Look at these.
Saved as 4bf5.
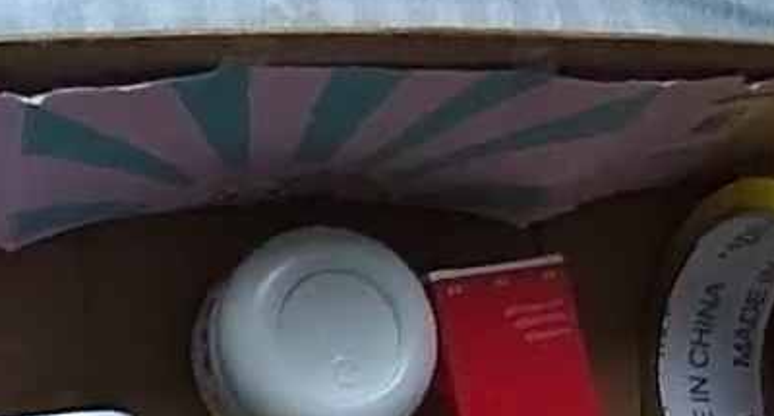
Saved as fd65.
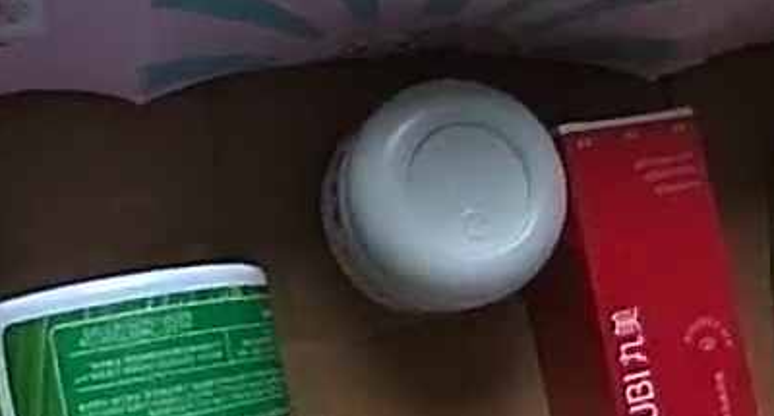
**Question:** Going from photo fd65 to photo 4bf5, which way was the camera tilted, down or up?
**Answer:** up

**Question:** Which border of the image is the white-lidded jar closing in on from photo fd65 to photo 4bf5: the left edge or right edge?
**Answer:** left edge

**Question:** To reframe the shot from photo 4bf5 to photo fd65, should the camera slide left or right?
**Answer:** left

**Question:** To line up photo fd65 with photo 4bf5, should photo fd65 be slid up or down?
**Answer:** down

